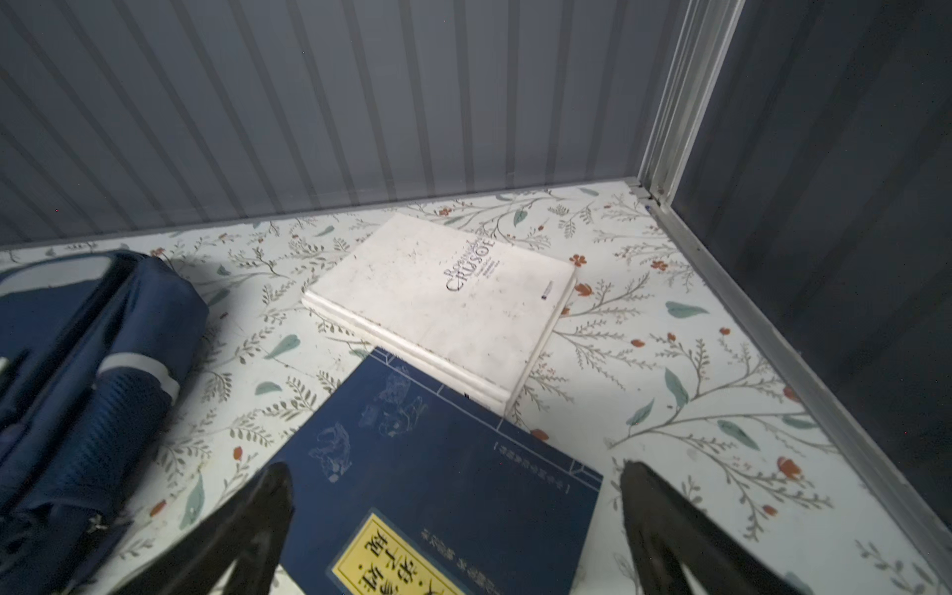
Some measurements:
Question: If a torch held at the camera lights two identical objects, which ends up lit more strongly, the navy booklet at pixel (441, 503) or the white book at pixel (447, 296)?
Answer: the navy booklet

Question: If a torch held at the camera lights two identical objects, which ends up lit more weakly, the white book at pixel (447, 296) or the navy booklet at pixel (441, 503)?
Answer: the white book

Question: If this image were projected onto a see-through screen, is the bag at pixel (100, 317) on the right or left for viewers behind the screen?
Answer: right

